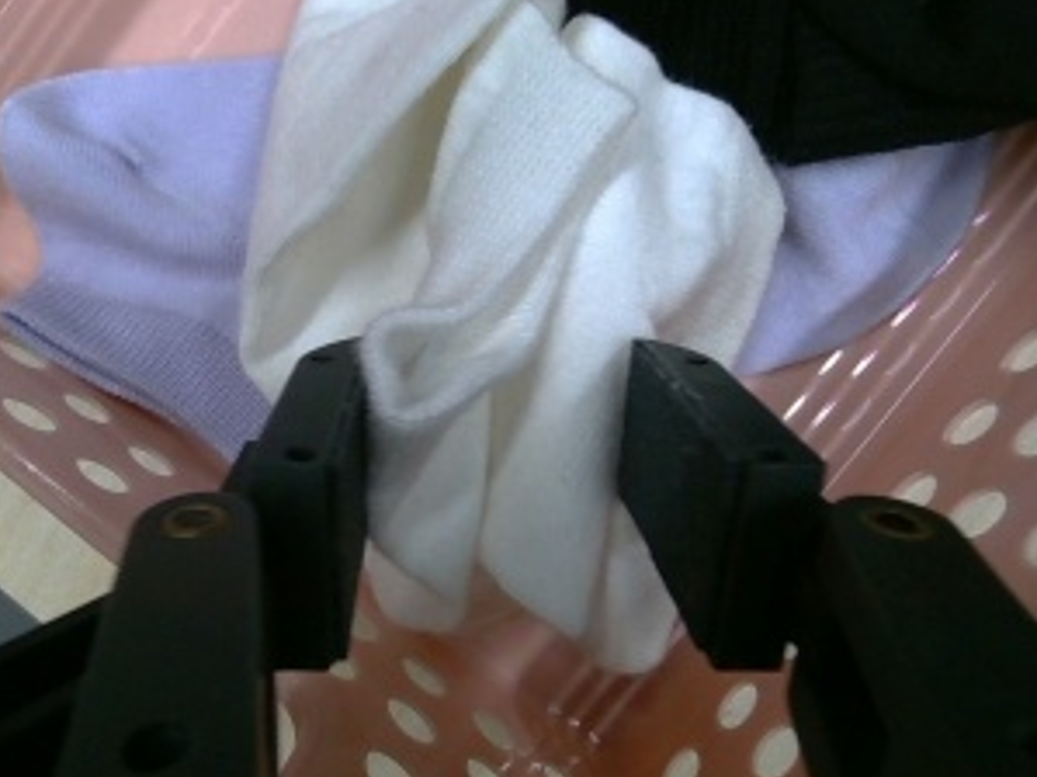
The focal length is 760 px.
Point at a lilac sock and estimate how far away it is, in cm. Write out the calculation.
Pixel: (126, 143)
Opposite edges: (127, 397), (137, 68)
Size in pixels = √((137 - 127)² + (397 - 68)²) = 329 px
Real size ≈ 6.6 cm
Depth = focal length · real size / size in pixels = 760 · 6.6 / 329 = 15.2 cm
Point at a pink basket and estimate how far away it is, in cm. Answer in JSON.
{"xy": [993, 411], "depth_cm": 12.0}
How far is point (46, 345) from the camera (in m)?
0.137
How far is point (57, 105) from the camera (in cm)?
14.2
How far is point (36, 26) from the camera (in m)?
0.152
